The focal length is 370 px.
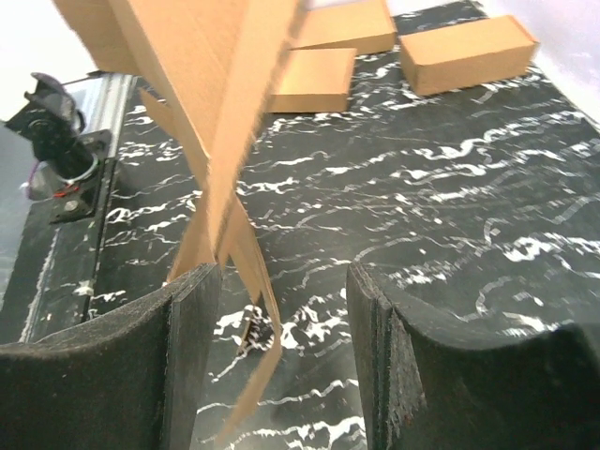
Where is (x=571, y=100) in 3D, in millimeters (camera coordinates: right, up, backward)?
(397, 187, -535)

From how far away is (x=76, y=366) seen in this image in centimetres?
6.1

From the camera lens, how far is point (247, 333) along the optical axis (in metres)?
0.405

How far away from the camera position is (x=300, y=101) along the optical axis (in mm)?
596

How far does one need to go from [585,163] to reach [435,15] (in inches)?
17.14

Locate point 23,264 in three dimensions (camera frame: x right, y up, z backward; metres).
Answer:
(-0.388, -0.051, -0.511)

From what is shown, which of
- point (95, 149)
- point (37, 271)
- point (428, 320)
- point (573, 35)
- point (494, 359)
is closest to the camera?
point (494, 359)

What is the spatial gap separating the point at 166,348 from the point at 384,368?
0.195 feet

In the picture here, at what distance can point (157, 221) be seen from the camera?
20.46 inches

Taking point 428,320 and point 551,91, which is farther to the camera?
point 551,91

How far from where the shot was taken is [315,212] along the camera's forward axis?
486 millimetres

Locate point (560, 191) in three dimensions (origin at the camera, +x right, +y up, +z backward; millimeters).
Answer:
(320, 45, -451)

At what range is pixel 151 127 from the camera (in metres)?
0.650

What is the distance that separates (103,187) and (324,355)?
438 mm

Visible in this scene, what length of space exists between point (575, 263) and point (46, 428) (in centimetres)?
47.8

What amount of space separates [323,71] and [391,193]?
0.262 metres

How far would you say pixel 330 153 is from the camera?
1.791 ft

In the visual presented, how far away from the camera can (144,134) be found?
64.0 cm

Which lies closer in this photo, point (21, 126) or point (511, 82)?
point (21, 126)

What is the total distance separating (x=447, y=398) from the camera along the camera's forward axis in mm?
66

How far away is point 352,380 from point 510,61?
1.729 ft

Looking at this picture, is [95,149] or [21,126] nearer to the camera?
[21,126]

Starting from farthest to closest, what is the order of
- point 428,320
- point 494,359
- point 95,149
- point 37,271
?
point 95,149 > point 37,271 > point 428,320 > point 494,359
